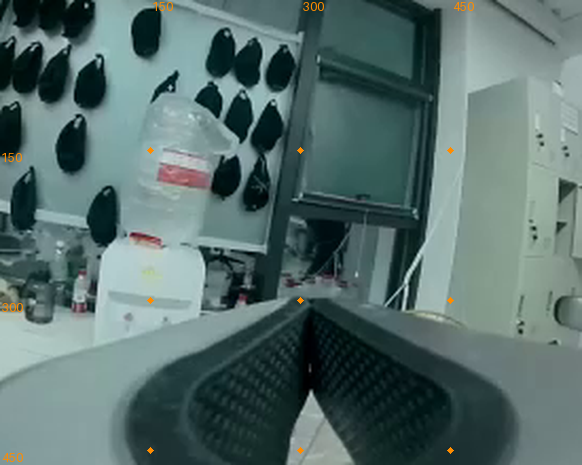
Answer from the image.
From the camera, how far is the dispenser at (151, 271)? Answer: 0.89 m
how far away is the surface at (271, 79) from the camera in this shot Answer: 1.52 m
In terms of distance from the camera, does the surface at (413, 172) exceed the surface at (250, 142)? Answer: Yep
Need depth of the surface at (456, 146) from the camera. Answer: 1.66 m
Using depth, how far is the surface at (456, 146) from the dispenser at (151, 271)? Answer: 1.66 m
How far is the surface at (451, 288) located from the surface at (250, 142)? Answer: 1.35 m
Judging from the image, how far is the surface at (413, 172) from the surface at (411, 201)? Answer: 0.19 m
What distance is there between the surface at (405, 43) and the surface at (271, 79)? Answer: 1.06 m
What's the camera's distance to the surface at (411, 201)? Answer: 1.91 m
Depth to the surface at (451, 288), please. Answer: 1.69 m
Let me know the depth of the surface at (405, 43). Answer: 1.83 m
